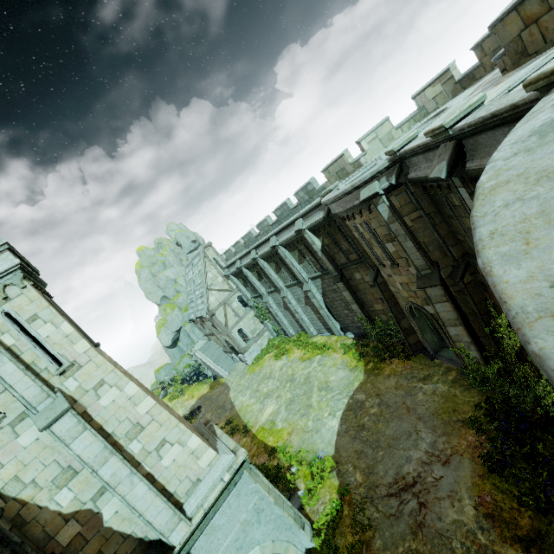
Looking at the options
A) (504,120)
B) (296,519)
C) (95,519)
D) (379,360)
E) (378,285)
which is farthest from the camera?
(379,360)

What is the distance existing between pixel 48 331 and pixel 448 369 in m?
17.1

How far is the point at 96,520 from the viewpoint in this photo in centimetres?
829

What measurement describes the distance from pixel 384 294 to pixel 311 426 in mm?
8834

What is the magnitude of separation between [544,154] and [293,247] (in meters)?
19.1

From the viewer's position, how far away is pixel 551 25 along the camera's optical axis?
21.9 ft

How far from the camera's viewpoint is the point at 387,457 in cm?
1223

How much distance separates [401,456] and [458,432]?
255 centimetres

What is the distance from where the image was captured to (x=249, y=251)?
83.4ft

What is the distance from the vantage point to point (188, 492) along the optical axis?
373 inches

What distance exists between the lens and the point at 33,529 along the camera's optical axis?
768 centimetres

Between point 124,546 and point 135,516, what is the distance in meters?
0.75

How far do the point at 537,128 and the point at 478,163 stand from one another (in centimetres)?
373

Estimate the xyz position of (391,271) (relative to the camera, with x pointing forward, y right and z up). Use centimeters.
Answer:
(1333, 552, 27)

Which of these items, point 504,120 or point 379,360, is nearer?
point 504,120

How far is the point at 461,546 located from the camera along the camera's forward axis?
27.7 ft

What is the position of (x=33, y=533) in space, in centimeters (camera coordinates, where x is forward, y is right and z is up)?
(766, -674, -710)

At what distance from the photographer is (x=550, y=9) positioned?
6.49 metres

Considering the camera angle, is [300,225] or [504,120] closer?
[504,120]

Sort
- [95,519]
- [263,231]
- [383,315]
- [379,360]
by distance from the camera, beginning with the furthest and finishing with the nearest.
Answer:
[263,231]
[383,315]
[379,360]
[95,519]

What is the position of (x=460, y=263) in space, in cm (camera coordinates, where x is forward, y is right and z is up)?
(1040, 691, 50)

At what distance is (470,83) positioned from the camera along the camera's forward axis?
13.9 metres

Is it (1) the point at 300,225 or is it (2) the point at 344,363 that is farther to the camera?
(2) the point at 344,363
